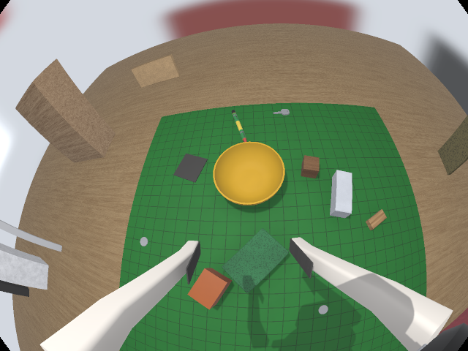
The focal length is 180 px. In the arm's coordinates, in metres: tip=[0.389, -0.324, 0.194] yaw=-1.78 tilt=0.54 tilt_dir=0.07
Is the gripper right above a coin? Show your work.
Coin: at (323, 309)
Spot straight below the gripper: (255, 256)
Offset right in the picture ~ 0.119 m
Offset up in the picture ~ -0.118 m
Picture right, in the arm's axes = (cos(yaw), sin(yaw)) = (cos(-1.78), sin(-1.78)) = (-0.208, -0.978)
Picture up, in the arm's axes = (-sin(yaw), cos(yaw)) = (0.978, -0.208)
Move = offset right * picture right + offset up * picture up = 0.119 * (-0.208, -0.978) + (-0.118) * (0.978, -0.208) = (-0.140, -0.092) m
Target = tip + move = (0.389, -0.324) + (-0.140, -0.092) = (0.249, -0.416) m
Length of the move = sqrt((-0.140)**2 + (-0.092)**2) = 0.168 m
Lined up (within 0.02 m)? 0.168 >= 0.02, so no
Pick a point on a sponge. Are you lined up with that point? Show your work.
Sponge: at (255, 260)
Spot straight below the gripper: (255, 256)
Offset right in the picture ~ -0.001 m
Offset up in the picture ~ -0.007 m
Picture right, in the arm's axes = (cos(yaw), sin(yaw)) = (cos(-1.78), sin(-1.78)) = (-0.208, -0.978)
Picture up, in the arm's axes = (-sin(yaw), cos(yaw)) = (0.978, -0.208)
Move = offset right * picture right + offset up * picture up = -0.001 * (-0.208, -0.978) + (-0.007) * (0.978, -0.208) = (-0.007, 0.002) m
Target = tip + move = (0.389, -0.324) + (-0.007, 0.002) = (0.382, -0.322) m
Length of the move = sqrt((-0.007)**2 + 0.002**2) = 0.007 m
Lined up (within 0.02 m)? 0.007 < 0.02, so yes
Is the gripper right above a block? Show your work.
Block: at (209, 287)
Spot straight below the gripper: (255, 256)
Offset right in the picture ~ -0.076 m
Offset up in the picture ~ -0.053 m
Picture right, in the arm's axes = (cos(yaw), sin(yaw)) = (cos(-1.78), sin(-1.78)) = (-0.208, -0.978)
Picture up, in the arm's axes = (-sin(yaw), cos(yaw)) = (0.978, -0.208)
Move = offset right * picture right + offset up * picture up = -0.076 * (-0.208, -0.978) + (-0.053) * (0.978, -0.208) = (-0.036, 0.085) m
Target = tip + move = (0.389, -0.324) + (-0.036, 0.085) = (0.353, -0.239) m
Length of the move = sqrt((-0.036)**2 + 0.085**2) = 0.092 m
Lined up (within 0.02 m)? 0.092 >= 0.02, so no
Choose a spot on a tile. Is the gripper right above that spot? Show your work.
Tile: at (190, 167)
Spot straight below the gripper: (255, 256)
Offset right in the picture ~ -0.144 m
Offset up in the picture ~ 0.205 m
Picture right, in the arm's axes = (cos(yaw), sin(yaw)) = (cos(-1.78), sin(-1.78)) = (-0.208, -0.978)
Picture up, in the arm's axes = (-sin(yaw), cos(yaw)) = (0.978, -0.208)
Move = offset right * picture right + offset up * picture up = -0.144 * (-0.208, -0.978) + 0.205 * (0.978, -0.208) = (0.230, 0.098) m
Target = tip + move = (0.389, -0.324) + (0.230, 0.098) = (0.619, -0.226) m
Length of the move = sqrt(0.230**2 + 0.098**2) = 0.250 m
Lined up (within 0.02 m)? 0.250 >= 0.02, so no
